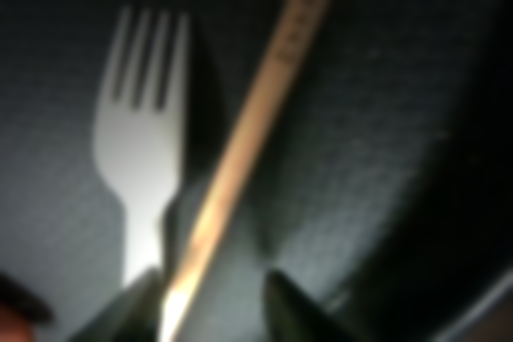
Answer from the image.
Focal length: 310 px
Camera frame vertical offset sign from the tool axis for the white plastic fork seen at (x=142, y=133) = up
